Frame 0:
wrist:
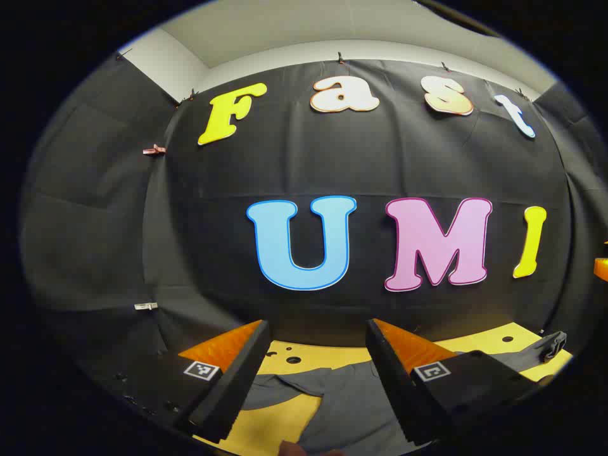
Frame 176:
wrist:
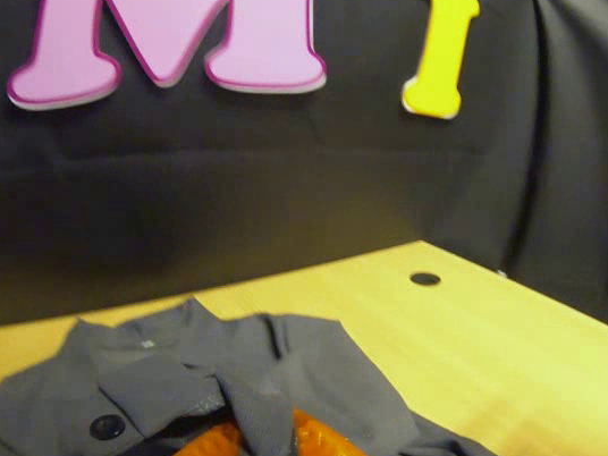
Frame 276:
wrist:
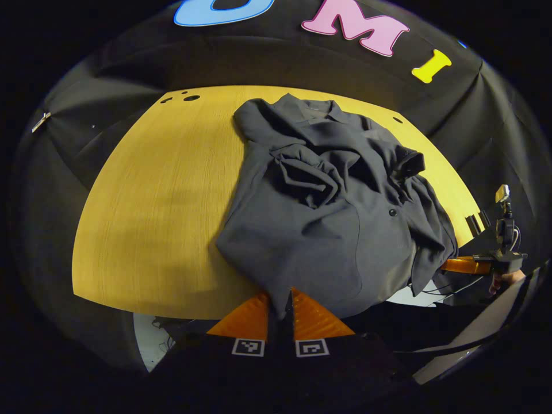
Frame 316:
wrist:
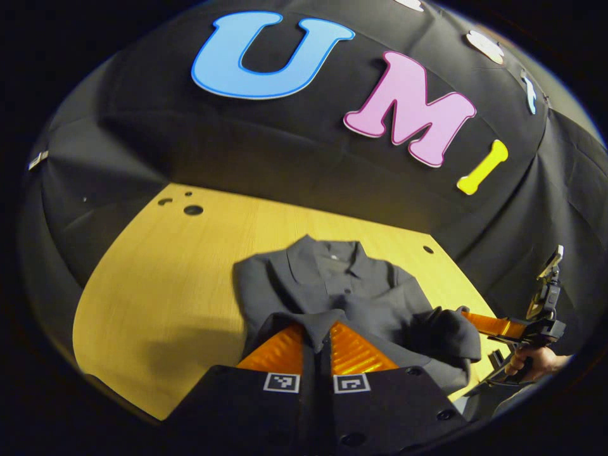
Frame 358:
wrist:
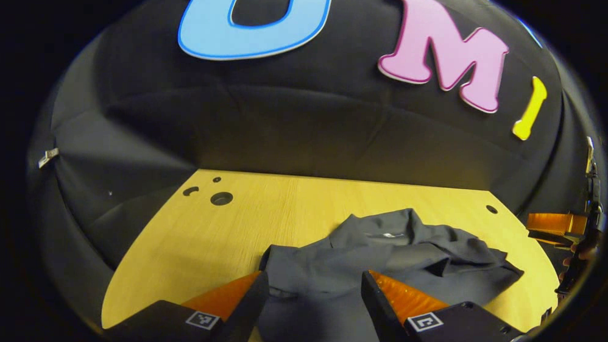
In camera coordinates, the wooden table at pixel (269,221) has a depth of 14.0 in.
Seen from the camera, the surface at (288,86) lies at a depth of 13.4 in.
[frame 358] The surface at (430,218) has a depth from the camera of 14.3 in.
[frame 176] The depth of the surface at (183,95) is 14.1 in.
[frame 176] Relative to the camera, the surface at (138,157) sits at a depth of 14.2 in.
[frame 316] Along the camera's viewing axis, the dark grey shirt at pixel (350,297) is 12.5 in out.
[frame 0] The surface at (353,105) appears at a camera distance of 22.8 in.
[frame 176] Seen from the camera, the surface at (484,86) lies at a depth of 21.3 in.
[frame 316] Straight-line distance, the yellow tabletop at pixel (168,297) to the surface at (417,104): 28.5 in.
